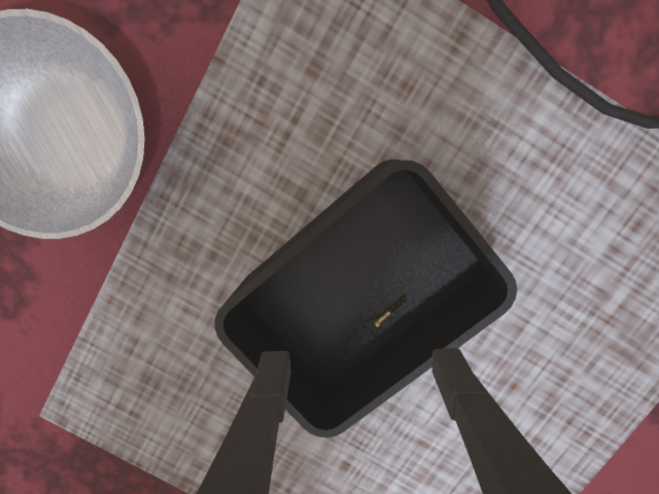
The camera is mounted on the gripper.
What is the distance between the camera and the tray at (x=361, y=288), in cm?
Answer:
I'd say 25.2cm.
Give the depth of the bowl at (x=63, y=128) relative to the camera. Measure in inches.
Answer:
I'd estimate 9.4in.
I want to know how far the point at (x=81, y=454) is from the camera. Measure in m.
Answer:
It's 0.288m away.
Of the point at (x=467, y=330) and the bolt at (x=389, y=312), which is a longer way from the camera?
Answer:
Farther: the bolt at (x=389, y=312)
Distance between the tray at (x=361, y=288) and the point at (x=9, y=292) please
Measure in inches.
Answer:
approx 8.6in
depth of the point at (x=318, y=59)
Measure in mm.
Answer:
Around 229mm.
